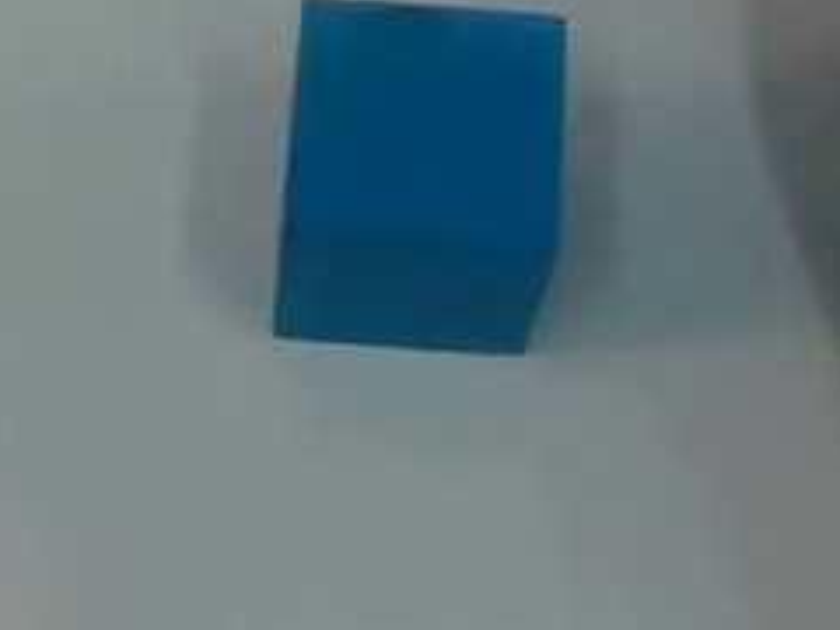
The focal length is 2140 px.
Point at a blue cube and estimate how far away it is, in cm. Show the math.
Pixel: (428, 110)
Edges: (412, 344), (439, 9)
Apparent size = √((439 - 412)² + (344 - 9)²) = 336 px
True size ≈ 6.4 cm
Distance from the camera = focal length · true size / apparent size = 2140 · 6.4 / 336 = 40.8 cm
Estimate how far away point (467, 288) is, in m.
0.39
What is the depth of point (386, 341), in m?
0.42
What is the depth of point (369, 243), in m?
0.38
